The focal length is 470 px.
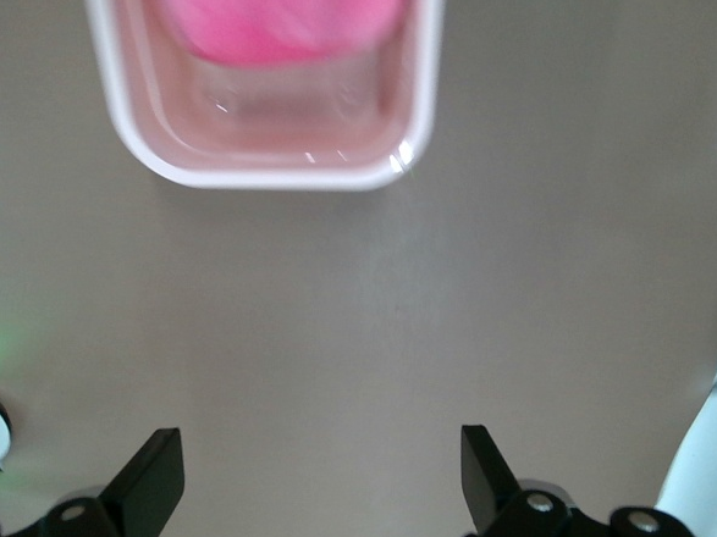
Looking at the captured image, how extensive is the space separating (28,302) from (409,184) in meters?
0.477

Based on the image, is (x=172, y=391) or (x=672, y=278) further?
(x=172, y=391)

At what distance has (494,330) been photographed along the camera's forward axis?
0.600m

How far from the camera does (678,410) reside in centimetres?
66.1

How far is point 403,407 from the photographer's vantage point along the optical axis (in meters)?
0.647

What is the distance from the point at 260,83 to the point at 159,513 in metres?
0.408

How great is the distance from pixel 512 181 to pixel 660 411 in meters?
0.416

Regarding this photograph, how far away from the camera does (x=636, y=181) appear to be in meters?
0.522

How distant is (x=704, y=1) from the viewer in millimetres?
448

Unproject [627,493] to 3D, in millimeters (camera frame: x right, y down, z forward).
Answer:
(413, 347, 728)

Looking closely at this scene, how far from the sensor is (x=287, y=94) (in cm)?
45.8

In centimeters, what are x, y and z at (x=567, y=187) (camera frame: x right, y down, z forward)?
(23.2, -9.0, 52.4)

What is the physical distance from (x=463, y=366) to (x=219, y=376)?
1.051ft

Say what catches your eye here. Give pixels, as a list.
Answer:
- toy [276,11]

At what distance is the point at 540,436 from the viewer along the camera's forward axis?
0.677 meters

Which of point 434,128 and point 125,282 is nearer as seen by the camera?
point 434,128

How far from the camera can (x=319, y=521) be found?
738 mm

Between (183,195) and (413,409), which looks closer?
(183,195)
